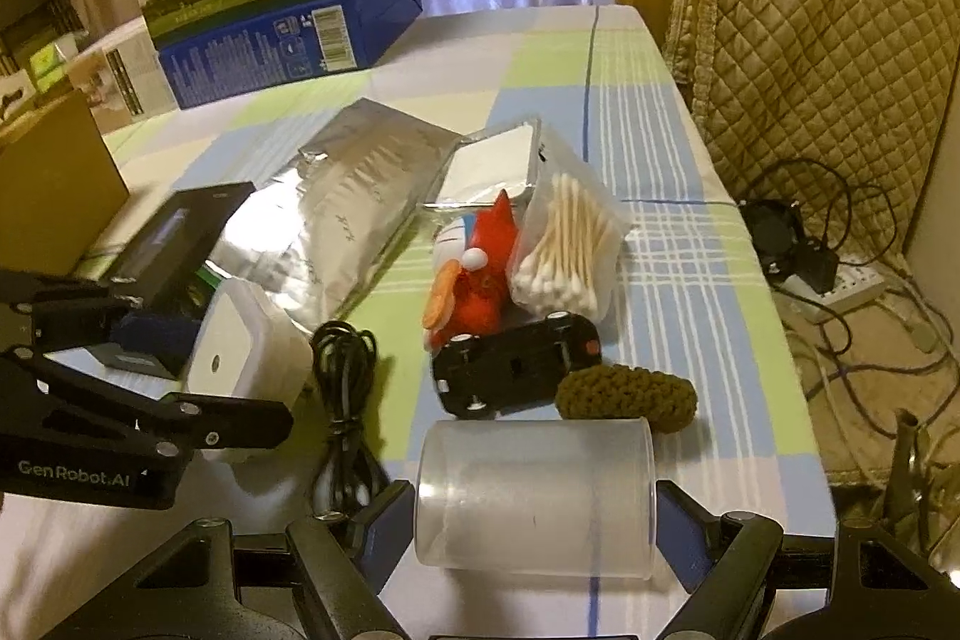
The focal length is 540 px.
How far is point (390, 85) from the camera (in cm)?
44.8
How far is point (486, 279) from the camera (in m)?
0.22
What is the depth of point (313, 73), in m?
0.49
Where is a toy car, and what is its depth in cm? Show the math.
Location: (519, 362)
Endpoints: (434, 388), (600, 348)
Span in the image = √((600 - 434)² + (388 - 348)²) = 171 px
True span ≈ 6.7 cm
Distance from the camera = focal length × true span / span in the image = 540 × 6.7 / 171 = 21.2 cm
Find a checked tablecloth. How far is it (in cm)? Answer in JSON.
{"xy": [676, 268], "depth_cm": 26.4}
